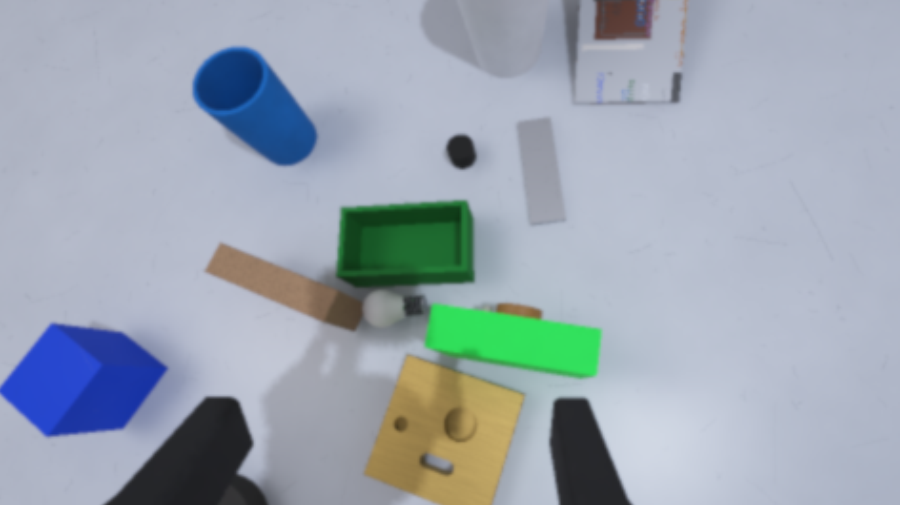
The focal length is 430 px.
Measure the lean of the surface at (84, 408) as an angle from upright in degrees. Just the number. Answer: 1
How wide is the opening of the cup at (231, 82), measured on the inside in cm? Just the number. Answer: 4.6
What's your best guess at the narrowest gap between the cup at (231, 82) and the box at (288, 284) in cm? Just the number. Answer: 7.8
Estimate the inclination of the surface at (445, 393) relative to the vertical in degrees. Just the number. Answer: 90
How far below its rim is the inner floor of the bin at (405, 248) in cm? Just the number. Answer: 2.9
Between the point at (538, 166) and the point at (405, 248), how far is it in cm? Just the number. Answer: 11.4
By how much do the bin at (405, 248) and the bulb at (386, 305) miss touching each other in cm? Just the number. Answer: 0.5
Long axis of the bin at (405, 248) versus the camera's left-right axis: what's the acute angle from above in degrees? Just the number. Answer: 0
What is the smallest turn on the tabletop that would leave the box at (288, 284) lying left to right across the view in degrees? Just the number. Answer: 24
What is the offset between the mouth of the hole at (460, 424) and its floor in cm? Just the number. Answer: 0.8
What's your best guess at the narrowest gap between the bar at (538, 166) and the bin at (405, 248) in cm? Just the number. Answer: 4.1
